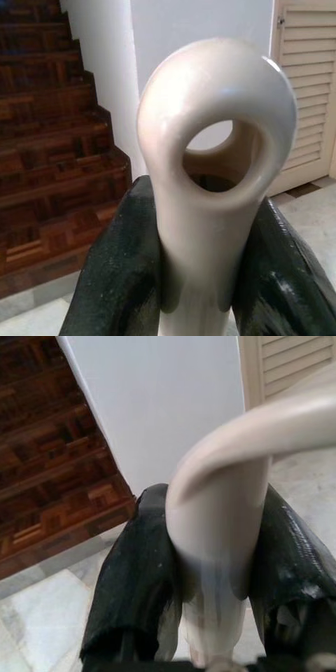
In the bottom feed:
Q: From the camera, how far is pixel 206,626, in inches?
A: ~3.3 in
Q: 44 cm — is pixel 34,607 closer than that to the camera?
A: No
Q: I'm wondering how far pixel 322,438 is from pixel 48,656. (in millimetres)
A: ~1007 mm
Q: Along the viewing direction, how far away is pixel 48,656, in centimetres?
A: ~85.8 cm
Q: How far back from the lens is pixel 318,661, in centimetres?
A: ~6.9 cm
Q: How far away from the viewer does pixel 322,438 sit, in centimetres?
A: ~6.1 cm
